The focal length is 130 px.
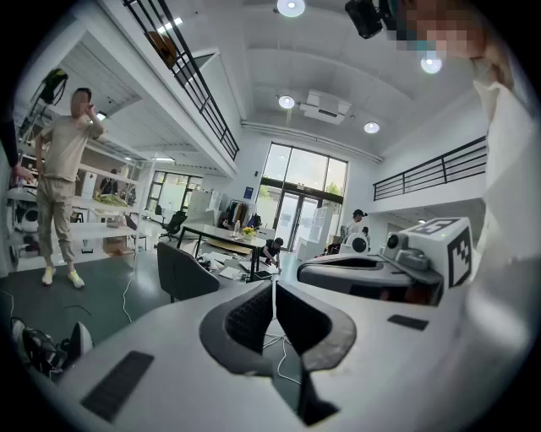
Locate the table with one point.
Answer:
(215,232)

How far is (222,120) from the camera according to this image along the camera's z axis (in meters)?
3.248

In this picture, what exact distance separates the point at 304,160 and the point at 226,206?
152.20 inches

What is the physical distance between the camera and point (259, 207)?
17.057 feet

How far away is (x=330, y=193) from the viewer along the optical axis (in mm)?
5077

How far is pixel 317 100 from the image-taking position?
3.299 meters

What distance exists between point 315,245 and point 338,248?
2.365 metres

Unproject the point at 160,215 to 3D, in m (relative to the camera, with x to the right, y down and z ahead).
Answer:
(-5.524, -0.053, 5.040)

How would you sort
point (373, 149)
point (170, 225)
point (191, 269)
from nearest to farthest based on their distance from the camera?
point (191, 269) → point (170, 225) → point (373, 149)

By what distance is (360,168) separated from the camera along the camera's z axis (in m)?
4.867

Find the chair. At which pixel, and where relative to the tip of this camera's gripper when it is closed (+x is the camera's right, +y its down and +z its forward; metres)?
[183, 274], offset (-0.499, 0.263, 0.465)

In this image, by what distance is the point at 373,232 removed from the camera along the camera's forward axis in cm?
465.8

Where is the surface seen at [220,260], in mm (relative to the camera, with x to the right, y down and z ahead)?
(-1147, 946, 2562)

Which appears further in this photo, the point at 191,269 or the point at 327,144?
the point at 327,144

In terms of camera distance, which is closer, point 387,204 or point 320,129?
point 387,204

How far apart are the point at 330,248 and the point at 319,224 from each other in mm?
2705

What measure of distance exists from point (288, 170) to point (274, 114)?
2744mm

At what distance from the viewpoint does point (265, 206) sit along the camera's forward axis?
5213 millimetres

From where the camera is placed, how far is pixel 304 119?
183.76 inches
